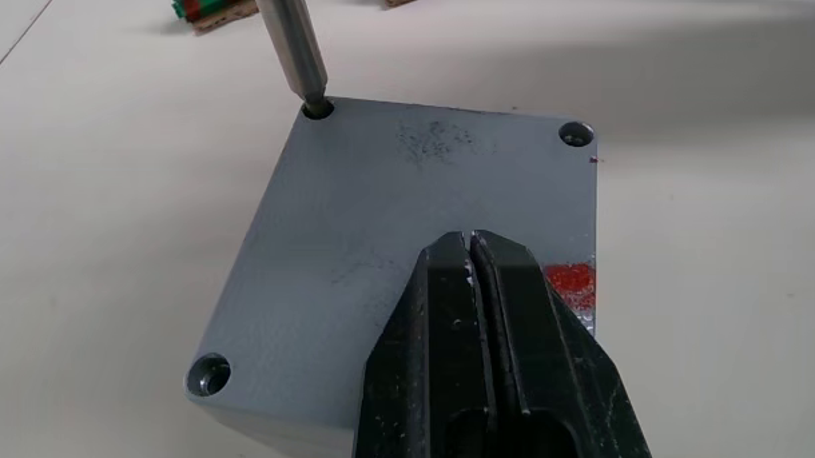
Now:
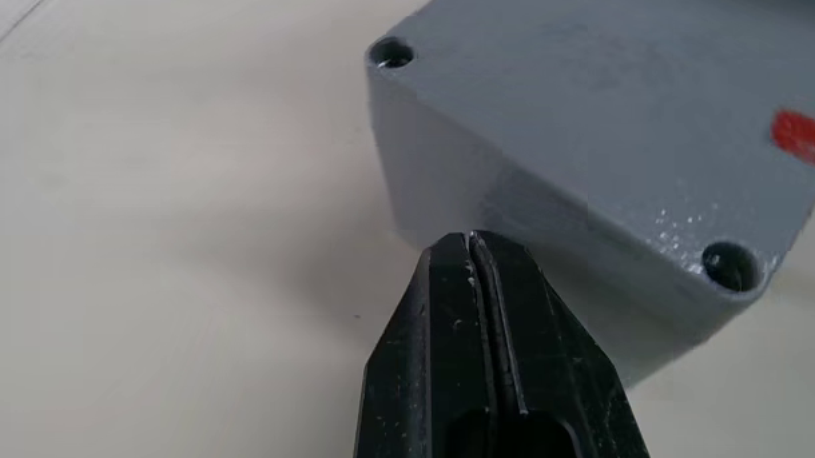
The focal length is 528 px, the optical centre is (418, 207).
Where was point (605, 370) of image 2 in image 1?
on the gripper
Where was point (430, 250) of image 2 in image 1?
on the gripper
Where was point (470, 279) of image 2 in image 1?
on the gripper
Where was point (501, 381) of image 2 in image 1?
on the gripper
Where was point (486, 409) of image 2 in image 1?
on the gripper
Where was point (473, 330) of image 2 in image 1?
on the gripper
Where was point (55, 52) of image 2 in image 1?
out of view
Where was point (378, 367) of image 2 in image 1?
on the gripper
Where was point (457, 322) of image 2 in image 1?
on the gripper
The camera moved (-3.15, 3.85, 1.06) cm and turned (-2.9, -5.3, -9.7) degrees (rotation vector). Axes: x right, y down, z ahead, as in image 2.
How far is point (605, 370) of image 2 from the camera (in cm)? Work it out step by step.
Match in image 1: it moves with the camera, so can't triangulate
Depth by eye ~ 6.5 cm
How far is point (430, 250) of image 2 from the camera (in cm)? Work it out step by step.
Match in image 1: it moves with the camera, so can't triangulate
Depth by eye ~ 8.9 cm
